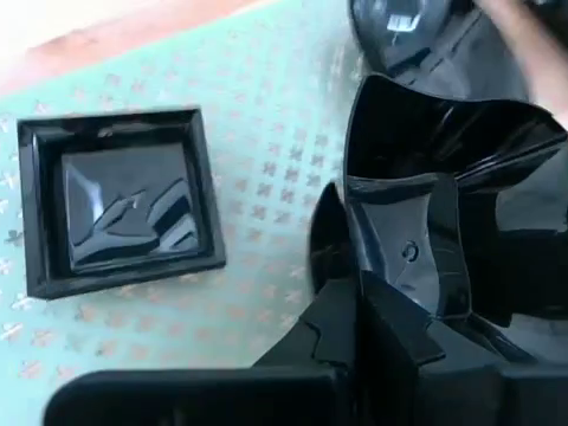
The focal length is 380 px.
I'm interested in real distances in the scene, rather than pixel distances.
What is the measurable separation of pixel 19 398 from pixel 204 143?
4.55 inches

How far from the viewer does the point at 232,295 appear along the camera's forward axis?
16.9 cm

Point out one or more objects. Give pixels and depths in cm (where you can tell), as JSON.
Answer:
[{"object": "small black square plate", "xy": [123, 201], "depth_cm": 14.9}, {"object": "wavy-edged black plate", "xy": [501, 213]}]

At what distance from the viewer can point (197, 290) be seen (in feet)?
0.547

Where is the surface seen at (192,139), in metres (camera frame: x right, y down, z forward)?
(-0.036, -0.029, 0.156)

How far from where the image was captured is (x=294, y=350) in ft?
0.207

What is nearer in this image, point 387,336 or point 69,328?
point 387,336

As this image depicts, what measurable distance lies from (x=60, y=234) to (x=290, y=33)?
0.153 m

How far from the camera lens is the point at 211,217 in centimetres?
14.9

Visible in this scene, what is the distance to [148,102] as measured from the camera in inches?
7.33

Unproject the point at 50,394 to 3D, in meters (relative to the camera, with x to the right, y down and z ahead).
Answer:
(-0.086, 0.067, 0.147)

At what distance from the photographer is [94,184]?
0.149 m

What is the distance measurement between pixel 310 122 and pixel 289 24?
60 millimetres

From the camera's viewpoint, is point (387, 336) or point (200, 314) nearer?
point (387, 336)

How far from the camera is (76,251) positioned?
5.57 inches

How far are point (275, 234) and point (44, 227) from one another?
89 millimetres

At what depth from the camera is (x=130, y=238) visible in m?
0.146

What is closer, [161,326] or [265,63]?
[161,326]
